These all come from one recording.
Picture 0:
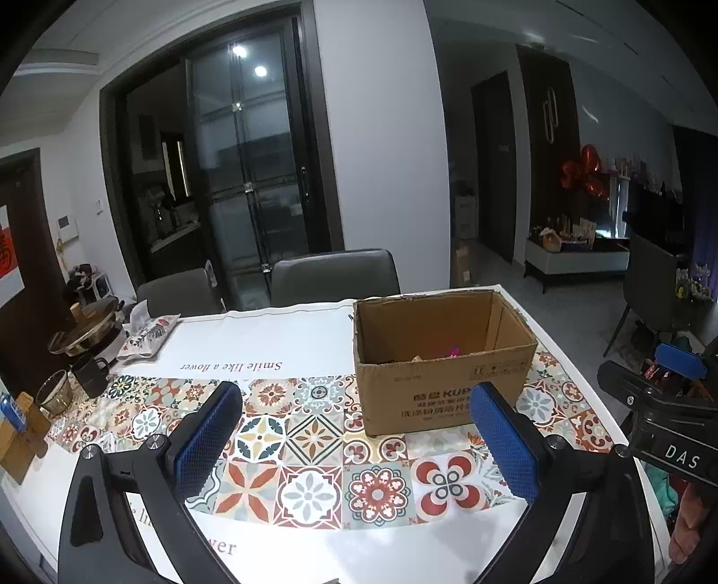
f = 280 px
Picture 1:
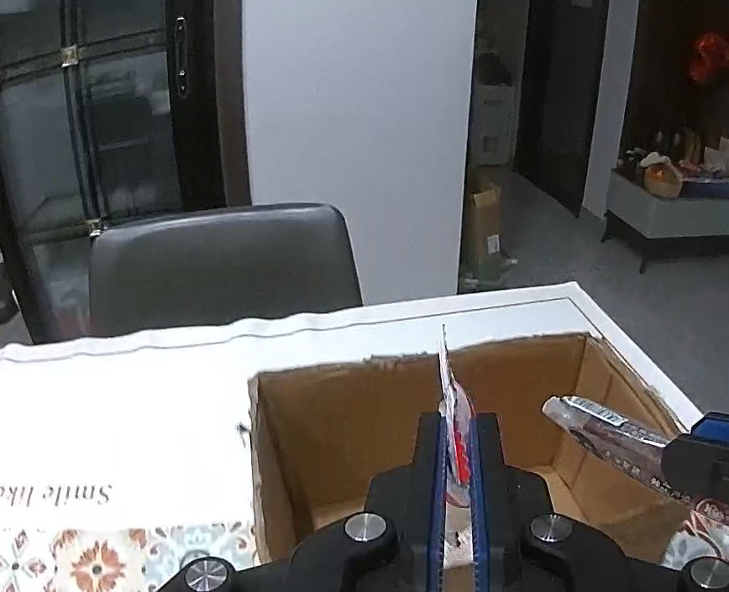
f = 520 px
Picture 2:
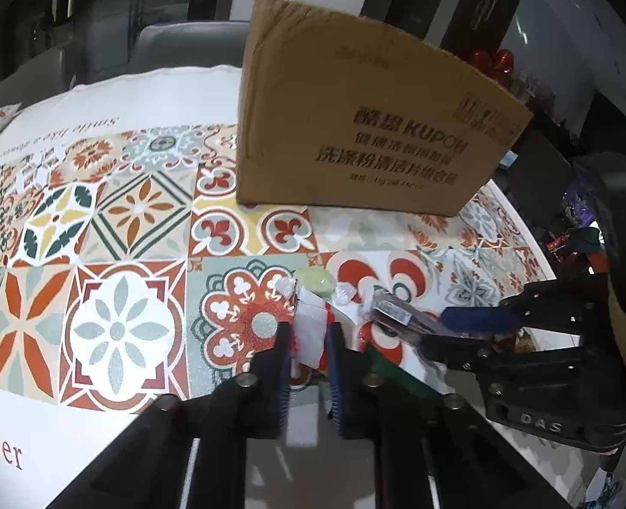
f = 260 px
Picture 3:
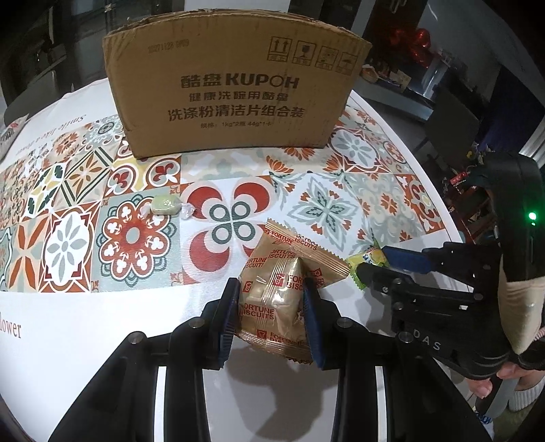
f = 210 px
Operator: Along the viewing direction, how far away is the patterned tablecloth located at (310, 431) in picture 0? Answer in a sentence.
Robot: From the lens, the patterned tablecloth located at (310, 431) in picture 0 is about 396 mm away.
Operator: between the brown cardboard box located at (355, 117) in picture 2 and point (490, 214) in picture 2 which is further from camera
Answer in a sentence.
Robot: As for the brown cardboard box located at (355, 117) in picture 2 and point (490, 214) in picture 2, the farther away is point (490, 214) in picture 2.
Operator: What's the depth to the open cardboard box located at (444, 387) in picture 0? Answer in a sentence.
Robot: The camera is separated from the open cardboard box located at (444, 387) in picture 0 by 316 mm.
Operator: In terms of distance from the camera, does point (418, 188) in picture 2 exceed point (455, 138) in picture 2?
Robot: Yes
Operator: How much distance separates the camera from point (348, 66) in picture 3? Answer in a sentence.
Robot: The range from the camera to point (348, 66) in picture 3 is 138 mm.
